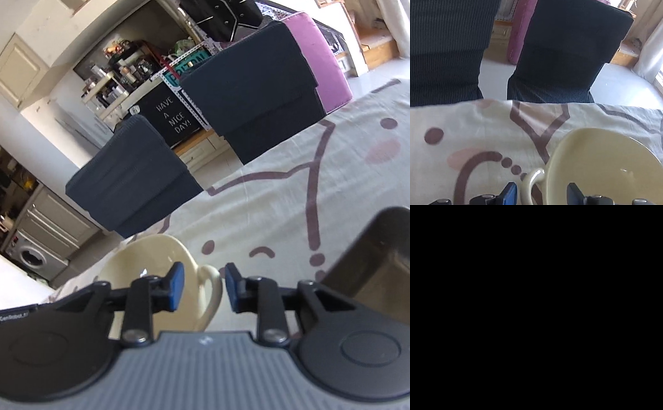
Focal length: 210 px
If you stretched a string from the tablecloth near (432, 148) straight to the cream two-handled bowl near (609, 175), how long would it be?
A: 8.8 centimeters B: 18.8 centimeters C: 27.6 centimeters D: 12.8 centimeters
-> B
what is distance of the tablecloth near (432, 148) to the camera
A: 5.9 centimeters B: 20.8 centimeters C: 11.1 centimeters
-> B
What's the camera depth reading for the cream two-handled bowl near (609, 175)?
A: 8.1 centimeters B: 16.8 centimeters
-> B
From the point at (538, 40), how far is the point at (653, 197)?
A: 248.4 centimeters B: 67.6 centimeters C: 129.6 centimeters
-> B
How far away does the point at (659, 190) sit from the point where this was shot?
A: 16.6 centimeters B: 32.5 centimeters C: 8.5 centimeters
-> A
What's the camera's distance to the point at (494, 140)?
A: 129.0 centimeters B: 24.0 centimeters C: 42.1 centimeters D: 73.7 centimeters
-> B
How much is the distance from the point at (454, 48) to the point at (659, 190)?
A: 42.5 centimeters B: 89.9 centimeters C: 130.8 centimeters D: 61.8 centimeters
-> D
